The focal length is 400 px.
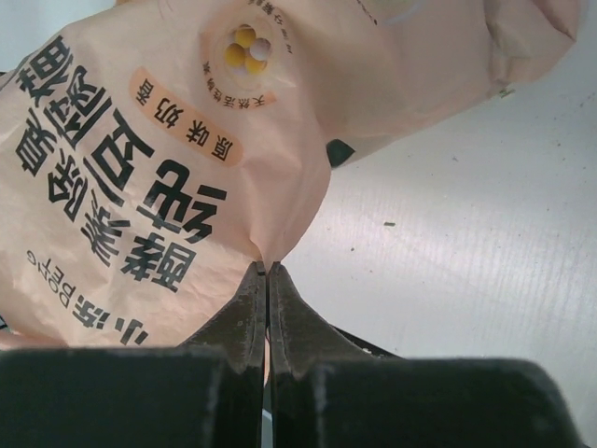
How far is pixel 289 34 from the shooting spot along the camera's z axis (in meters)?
0.13

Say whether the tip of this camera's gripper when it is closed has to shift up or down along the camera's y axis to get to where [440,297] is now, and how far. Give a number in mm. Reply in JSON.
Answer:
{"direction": "down", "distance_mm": 27}

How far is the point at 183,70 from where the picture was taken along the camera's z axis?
129 millimetres

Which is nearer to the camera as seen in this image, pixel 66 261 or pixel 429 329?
pixel 66 261

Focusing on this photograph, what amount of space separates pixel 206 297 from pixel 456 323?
6.56 inches

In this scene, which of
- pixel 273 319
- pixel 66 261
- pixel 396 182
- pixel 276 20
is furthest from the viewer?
pixel 396 182

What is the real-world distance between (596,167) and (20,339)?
276 millimetres

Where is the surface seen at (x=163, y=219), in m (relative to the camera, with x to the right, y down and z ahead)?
(-0.048, -0.001, 0.139)

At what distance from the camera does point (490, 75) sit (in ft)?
0.62

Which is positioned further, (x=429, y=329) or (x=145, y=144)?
(x=429, y=329)

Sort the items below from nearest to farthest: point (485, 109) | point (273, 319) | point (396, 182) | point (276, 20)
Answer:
point (273, 319)
point (276, 20)
point (485, 109)
point (396, 182)

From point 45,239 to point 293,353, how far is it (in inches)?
5.36

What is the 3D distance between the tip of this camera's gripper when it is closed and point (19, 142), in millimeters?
110

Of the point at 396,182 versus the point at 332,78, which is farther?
the point at 396,182

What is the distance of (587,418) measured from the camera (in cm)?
21.6

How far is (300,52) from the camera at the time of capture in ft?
0.45

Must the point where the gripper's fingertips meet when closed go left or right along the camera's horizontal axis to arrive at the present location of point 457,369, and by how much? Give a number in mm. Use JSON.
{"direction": "right", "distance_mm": 24}

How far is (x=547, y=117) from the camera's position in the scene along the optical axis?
19.2 centimetres

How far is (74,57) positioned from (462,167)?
0.620 ft

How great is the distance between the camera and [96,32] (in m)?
0.13

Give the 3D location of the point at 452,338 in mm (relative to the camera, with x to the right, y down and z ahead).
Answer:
(94, 70, 250)

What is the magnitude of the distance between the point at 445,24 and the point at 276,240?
11.2 cm

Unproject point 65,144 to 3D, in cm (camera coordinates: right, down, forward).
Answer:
(-8.6, -2.9, 14.2)

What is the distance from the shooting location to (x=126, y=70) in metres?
0.13

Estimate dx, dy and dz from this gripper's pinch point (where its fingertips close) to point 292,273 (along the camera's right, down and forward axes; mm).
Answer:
(6, 22, 170)

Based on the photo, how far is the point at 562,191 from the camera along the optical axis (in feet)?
0.65

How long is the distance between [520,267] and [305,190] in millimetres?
140
